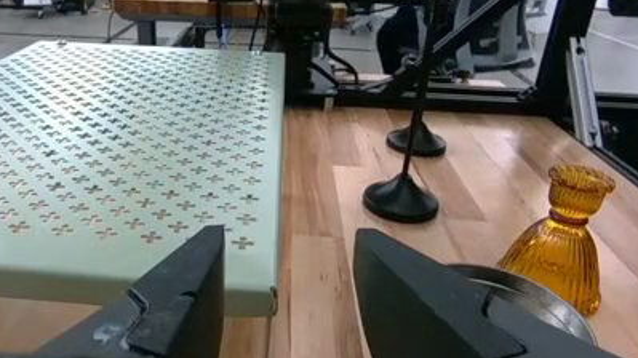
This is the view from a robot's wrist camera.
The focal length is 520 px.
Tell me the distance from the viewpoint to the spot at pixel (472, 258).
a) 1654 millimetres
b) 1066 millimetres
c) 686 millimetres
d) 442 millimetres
d)
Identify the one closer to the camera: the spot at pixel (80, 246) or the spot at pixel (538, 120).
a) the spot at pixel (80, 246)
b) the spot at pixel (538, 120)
a)
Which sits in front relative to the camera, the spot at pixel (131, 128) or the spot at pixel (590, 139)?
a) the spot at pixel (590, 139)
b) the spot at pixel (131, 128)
b)
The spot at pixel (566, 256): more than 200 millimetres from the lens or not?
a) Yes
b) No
a)
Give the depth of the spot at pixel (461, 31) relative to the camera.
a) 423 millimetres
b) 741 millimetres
b)
